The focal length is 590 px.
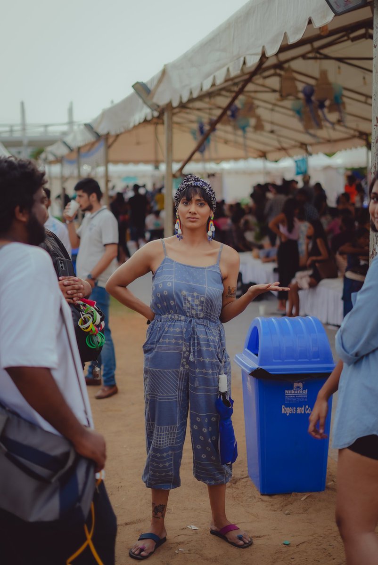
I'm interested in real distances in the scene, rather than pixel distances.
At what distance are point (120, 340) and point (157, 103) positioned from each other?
3436 millimetres

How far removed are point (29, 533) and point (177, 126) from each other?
13.6 m

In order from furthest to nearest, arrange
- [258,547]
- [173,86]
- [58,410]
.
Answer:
1. [173,86]
2. [258,547]
3. [58,410]

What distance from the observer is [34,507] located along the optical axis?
1604 millimetres

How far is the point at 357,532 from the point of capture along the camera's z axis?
6.63 ft

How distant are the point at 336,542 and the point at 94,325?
184 centimetres

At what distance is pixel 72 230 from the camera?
6930 millimetres

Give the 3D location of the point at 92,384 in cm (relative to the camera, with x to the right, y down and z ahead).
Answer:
(-103, 109, 630)

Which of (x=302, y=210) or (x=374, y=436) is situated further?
(x=302, y=210)

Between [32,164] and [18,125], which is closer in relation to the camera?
[32,164]

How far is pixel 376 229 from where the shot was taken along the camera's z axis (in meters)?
2.25

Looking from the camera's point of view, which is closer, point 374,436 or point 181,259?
point 374,436

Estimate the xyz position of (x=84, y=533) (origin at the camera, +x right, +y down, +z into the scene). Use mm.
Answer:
(-322, 770, 1811)

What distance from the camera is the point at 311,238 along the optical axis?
896cm

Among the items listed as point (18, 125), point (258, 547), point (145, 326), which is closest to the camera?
point (258, 547)

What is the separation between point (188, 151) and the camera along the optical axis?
57.5 feet

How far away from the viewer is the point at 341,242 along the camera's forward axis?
8789 mm

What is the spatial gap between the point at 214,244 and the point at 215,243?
12 mm

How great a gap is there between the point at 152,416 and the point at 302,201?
7660 millimetres

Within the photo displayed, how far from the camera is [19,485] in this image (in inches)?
62.9

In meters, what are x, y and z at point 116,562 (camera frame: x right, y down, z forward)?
(-0.37, 1.44, 3.02)

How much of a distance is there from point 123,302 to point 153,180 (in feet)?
84.5

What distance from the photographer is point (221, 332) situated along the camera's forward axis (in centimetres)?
321
